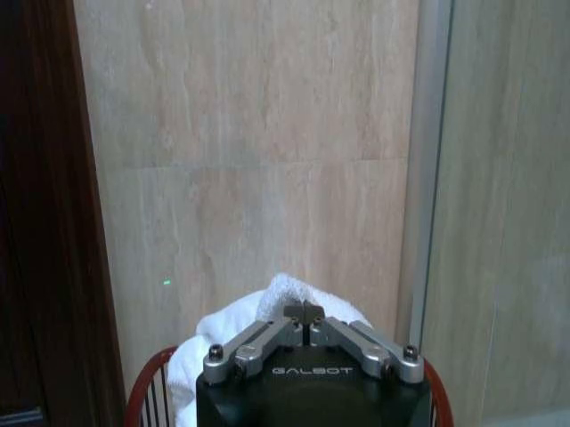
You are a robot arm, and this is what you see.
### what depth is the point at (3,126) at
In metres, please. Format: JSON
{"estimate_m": 0.468}

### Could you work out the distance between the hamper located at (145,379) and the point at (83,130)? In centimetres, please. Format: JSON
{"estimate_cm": 26.8}

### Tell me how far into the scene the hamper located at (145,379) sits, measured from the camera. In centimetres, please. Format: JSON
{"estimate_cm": 39.3}

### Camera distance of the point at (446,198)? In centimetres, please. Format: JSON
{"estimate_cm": 51.4}

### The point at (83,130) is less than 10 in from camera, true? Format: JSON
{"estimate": false}

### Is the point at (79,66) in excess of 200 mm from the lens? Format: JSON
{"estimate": true}

